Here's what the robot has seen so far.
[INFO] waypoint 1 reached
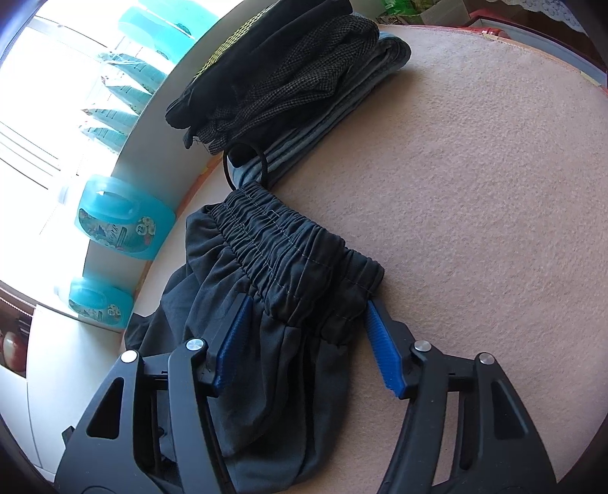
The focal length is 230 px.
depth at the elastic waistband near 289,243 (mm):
128
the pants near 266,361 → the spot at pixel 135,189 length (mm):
465
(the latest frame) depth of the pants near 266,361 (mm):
106
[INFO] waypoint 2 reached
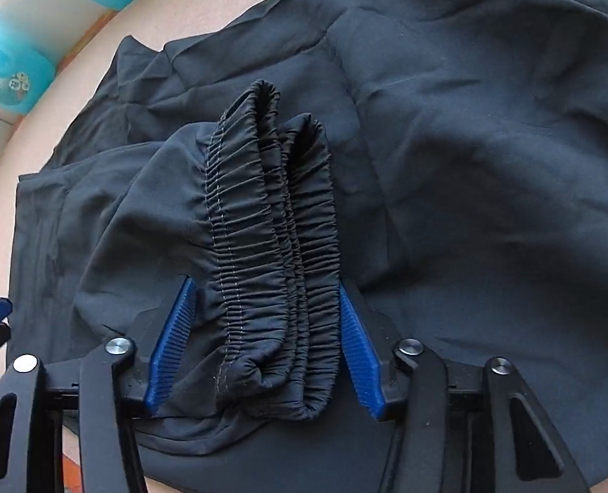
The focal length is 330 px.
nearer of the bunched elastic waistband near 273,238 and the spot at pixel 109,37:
bunched elastic waistband near 273,238
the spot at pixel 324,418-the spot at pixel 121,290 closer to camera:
spot at pixel 324,418
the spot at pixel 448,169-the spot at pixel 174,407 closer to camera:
spot at pixel 448,169
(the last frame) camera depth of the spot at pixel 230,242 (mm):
107
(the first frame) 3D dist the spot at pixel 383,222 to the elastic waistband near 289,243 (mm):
63
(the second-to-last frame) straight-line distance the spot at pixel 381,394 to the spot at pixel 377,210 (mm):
114
